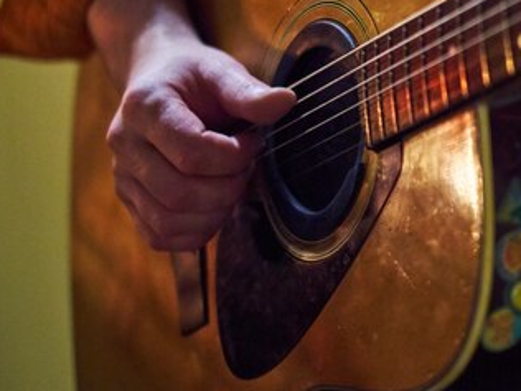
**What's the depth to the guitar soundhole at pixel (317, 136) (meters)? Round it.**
0.89 meters

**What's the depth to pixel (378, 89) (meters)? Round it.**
0.82 meters

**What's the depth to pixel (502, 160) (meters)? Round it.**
0.77 meters

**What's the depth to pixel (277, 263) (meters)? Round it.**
0.91 meters

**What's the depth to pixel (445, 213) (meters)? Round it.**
0.78 meters

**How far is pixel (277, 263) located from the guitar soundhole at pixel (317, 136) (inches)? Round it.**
3 inches

